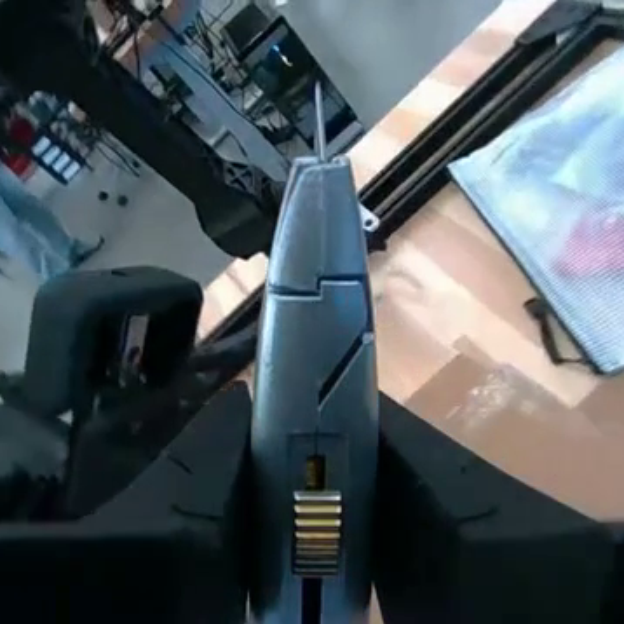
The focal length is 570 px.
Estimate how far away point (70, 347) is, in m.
0.16
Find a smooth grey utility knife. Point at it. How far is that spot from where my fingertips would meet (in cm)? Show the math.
Where the fingertips would meet: pixel (303, 406), depth ≈ 10.9 cm
Smooth grey utility knife: pixel (314, 332), depth ≈ 7.8 cm
Forward = object depth - fingertip depth = 7.8 - 10.9 = -3.1 cm
Right of the fingertips ≈ -0.1 cm
Down from the fingertips ≈ -1.5 cm
Distance = sqrt(forward^2 + right^2 + down^2) = sqrt((-3.1)^2 + (-0.1)^2 + (-1.5)^2) = 3.4 cm
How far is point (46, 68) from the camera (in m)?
0.42
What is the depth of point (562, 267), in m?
0.44
